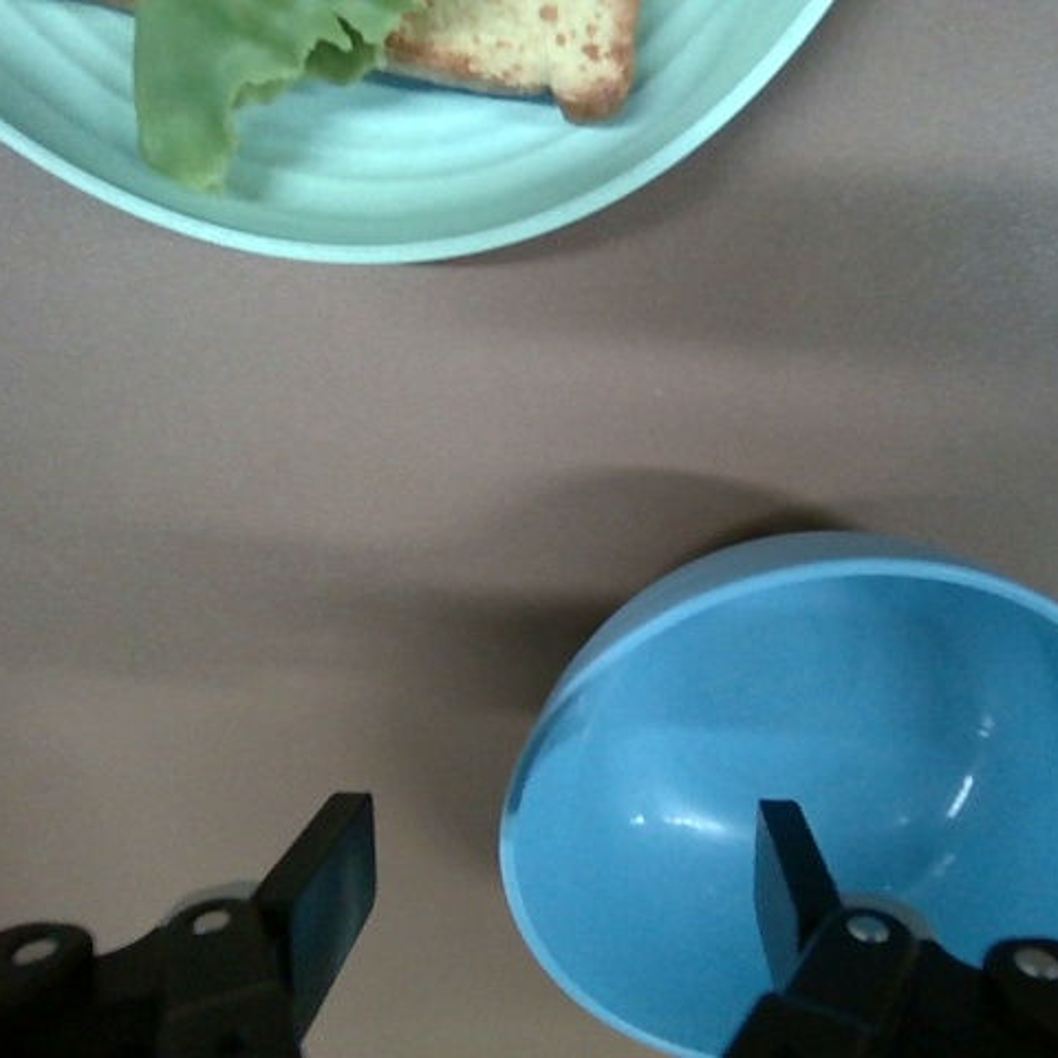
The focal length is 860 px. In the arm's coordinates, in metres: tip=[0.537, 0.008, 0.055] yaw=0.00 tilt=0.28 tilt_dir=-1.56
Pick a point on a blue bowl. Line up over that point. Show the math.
Blue bowl: at (966, 743)
Spot straight below the gripper: (572, 744)
Gap right in the picture ≈ 0.099 m
Gap up in the picture ≈ -0.012 m
Picture right, in the arm's axes = (cos(yaw), sin(yaw)) = (cos(0.00), sin(0.00)) = (1.000, 0.000)
Picture up, in the arm's axes = (-sin(yaw), cos(yaw)) = (0.000, 1.000)
Move = gap right × picture right + gap up × picture up = 0.099 × (1.000, 0.000) + (-0.012) × (0.000, 1.000) = (0.099, -0.012) m
Goal = tip + move = (0.537, 0.008) + (0.099, -0.012) = (0.636, -0.004) m
Distance to move = √(0.099² + (-0.012)²) = 0.100 m
Lined up before moving (within 0.02 m)? 0.100 ≥ 0.02, so no
